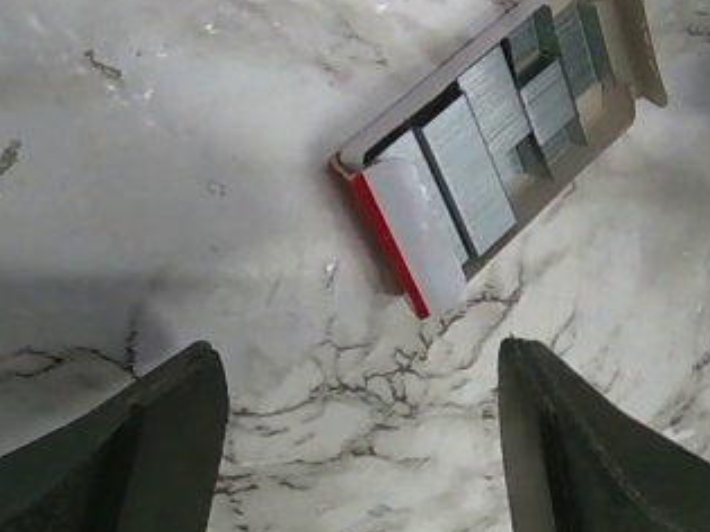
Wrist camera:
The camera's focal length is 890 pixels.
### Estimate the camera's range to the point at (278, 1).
14.7 centimeters or so.

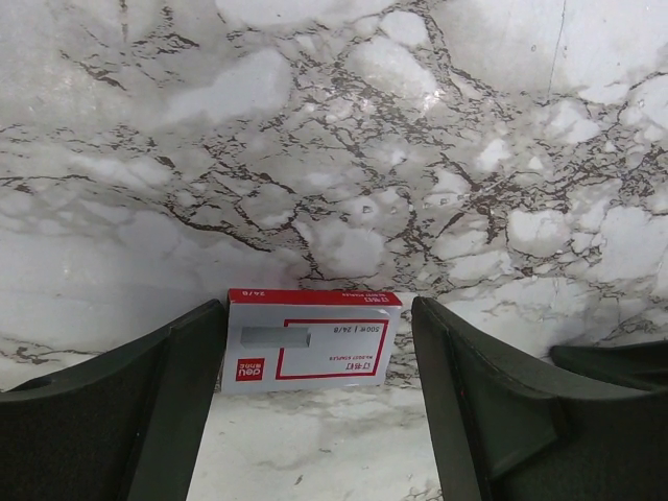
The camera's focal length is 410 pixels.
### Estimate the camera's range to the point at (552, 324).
21.5 centimeters or so.

